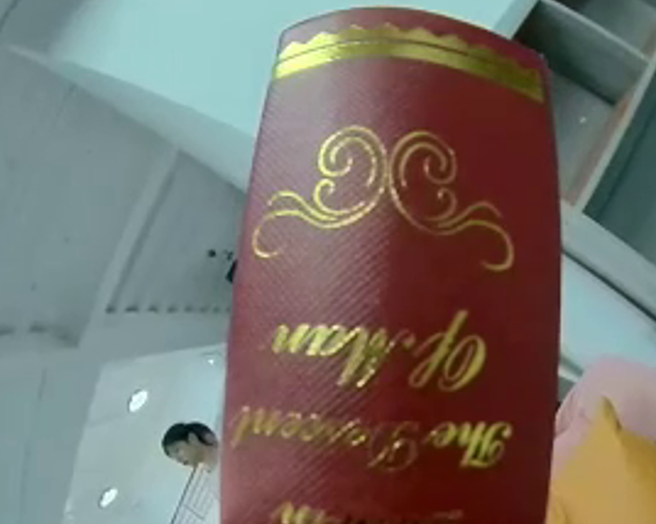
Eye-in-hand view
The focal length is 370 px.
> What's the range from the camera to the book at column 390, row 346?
56 mm
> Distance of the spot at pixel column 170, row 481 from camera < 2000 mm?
no
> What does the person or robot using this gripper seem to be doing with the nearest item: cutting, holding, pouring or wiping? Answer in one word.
Holding
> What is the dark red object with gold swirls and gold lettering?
A book, seen from its spine
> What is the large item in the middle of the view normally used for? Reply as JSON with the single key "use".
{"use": "reading"}
